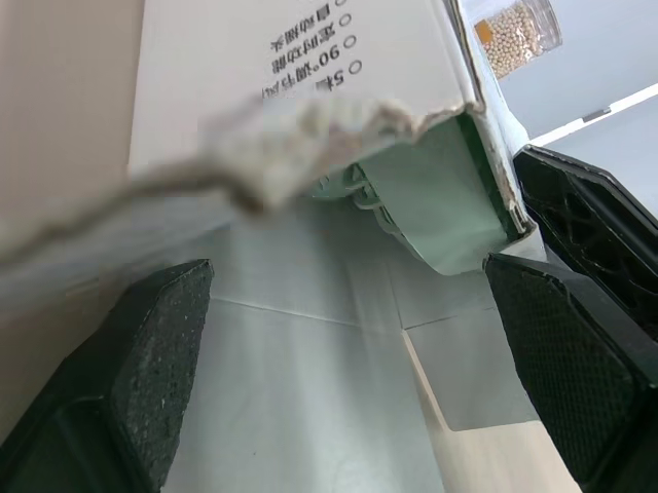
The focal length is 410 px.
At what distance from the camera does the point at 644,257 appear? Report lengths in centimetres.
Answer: 12.0 cm
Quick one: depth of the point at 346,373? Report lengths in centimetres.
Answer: 15.7 cm
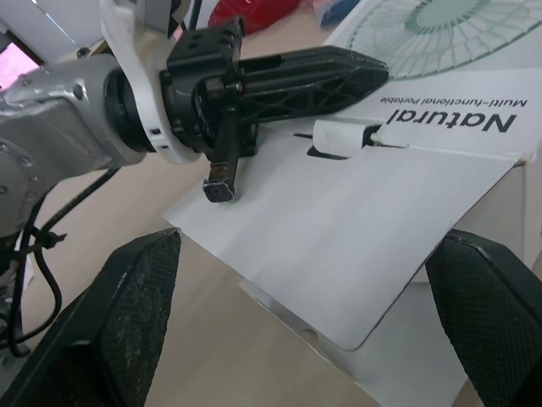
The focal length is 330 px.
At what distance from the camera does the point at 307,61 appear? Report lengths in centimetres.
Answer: 16.5 cm
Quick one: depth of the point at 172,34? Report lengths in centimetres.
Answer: 16.6 cm
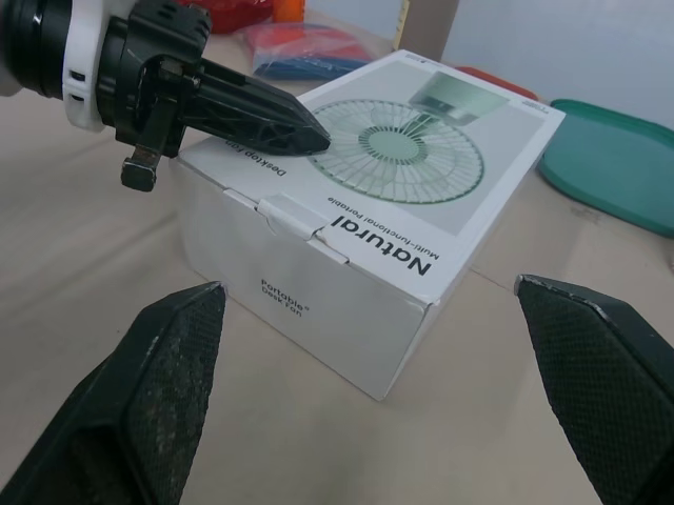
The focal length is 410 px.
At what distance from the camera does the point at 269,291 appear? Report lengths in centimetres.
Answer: 22.4 cm
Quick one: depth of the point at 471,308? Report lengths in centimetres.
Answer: 28.1 cm
